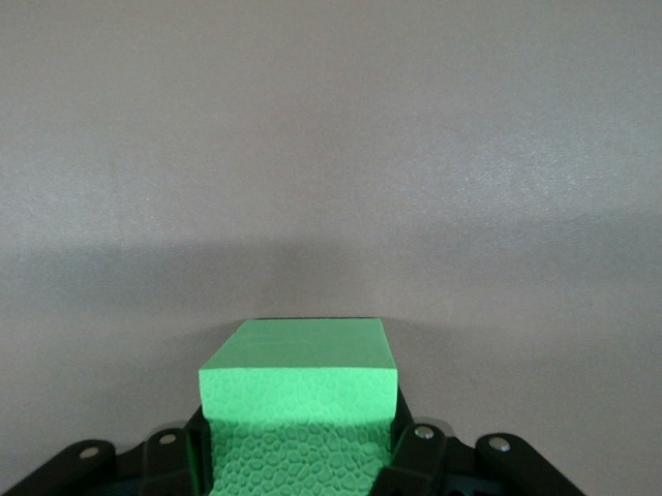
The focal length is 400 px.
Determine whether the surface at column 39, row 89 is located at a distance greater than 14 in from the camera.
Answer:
No
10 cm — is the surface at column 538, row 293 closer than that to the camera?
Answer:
No
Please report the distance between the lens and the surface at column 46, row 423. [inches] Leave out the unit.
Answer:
7.4
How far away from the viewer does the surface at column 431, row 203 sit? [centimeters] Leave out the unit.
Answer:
17.9
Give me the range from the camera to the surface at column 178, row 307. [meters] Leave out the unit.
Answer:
0.183
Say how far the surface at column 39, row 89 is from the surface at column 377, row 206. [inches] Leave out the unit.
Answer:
6.3
